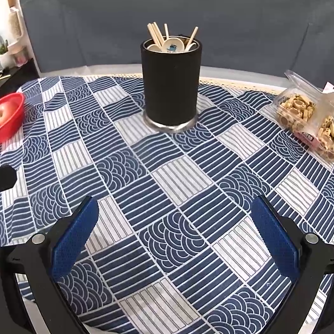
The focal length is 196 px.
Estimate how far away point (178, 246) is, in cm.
23.9
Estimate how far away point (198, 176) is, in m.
0.32
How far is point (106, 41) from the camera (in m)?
0.53
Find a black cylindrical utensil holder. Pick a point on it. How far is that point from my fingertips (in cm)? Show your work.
Where the fingertips would meet: pixel (173, 197), depth ≈ 12.9 cm
Black cylindrical utensil holder: pixel (170, 84), depth ≈ 31.7 cm
Forward = object depth − fingertip depth = 31.7 − 12.9 = 18.8 cm
Right of the fingertips ≈ -0.4 cm
Down from the fingertips ≈ -13.3 cm
Straight-line distance = √(forward² + right² + down²) = √(18.8² + (-0.4)² + (-13.3)²) = 23.0 cm
